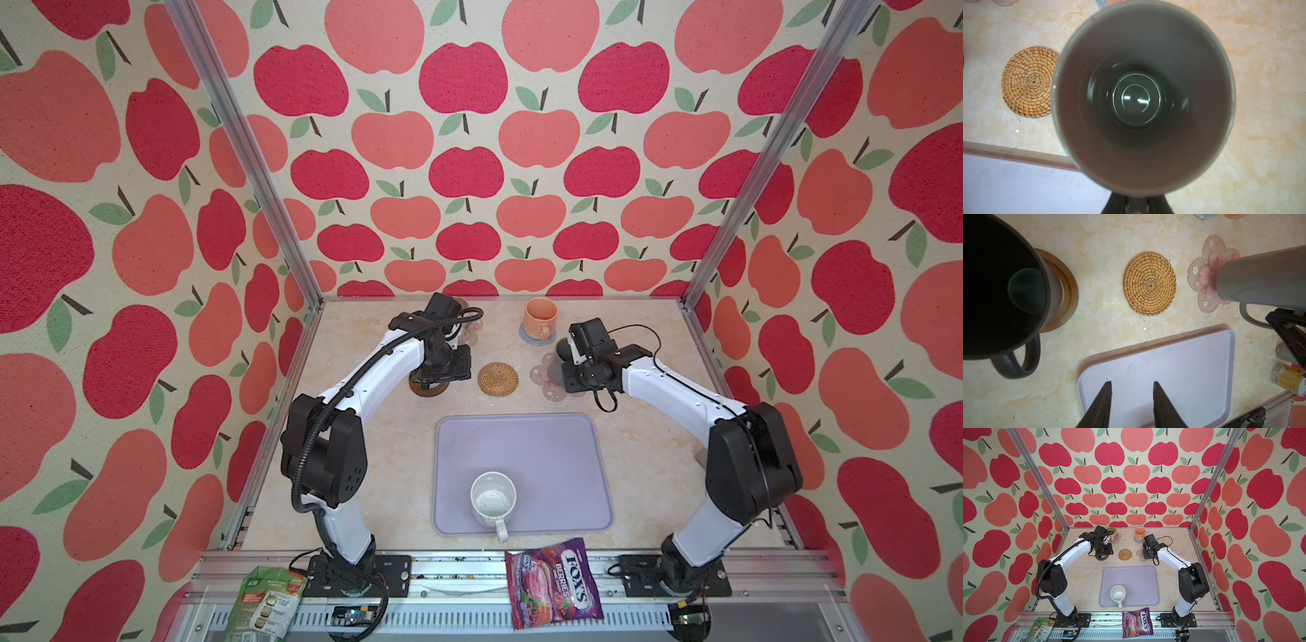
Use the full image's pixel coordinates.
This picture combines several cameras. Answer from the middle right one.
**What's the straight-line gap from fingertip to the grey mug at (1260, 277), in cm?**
Approx. 23.7 centimetres.

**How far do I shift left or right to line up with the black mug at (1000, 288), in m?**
0.157 metres left.

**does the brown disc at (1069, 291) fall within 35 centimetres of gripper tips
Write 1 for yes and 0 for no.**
1

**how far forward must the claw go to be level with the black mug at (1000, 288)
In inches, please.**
Approx. 3.3 inches.

